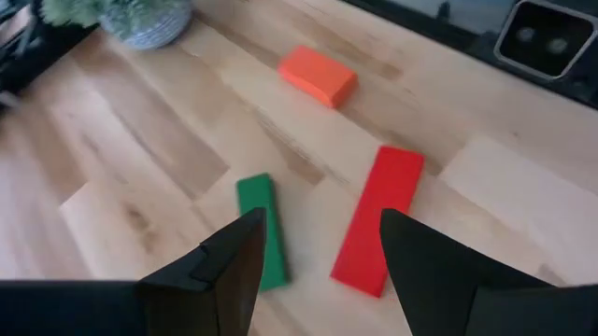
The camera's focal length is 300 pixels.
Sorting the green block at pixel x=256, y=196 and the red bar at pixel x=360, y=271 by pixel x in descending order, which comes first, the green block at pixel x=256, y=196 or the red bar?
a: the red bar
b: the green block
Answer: a: the red bar
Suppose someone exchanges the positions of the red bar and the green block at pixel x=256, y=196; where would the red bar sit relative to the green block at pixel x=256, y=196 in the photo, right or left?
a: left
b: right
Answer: a: left
